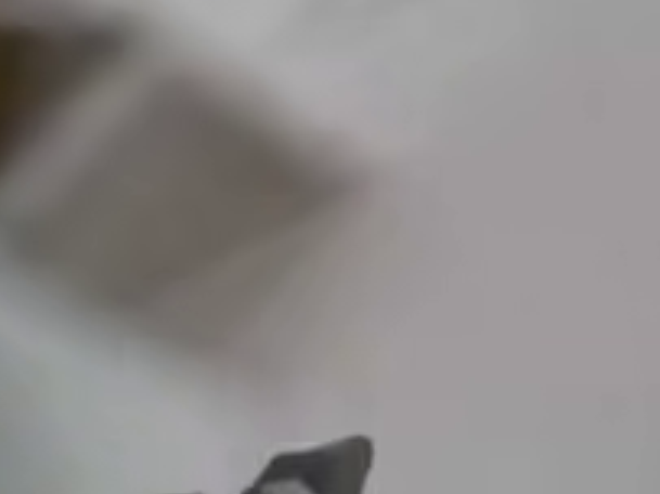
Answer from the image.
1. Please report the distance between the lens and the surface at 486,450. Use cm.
It's roughly 64.0 centimetres from the lens.
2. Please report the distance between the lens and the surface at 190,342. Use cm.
It's roughly 91.4 centimetres from the lens.
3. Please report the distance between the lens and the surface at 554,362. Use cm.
It's roughly 61.6 centimetres from the lens.
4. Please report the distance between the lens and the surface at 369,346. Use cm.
It's roughly 78.0 centimetres from the lens.
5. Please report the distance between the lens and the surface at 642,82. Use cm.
It's roughly 62.9 centimetres from the lens.
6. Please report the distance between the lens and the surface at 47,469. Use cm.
It's roughly 70.4 centimetres from the lens.
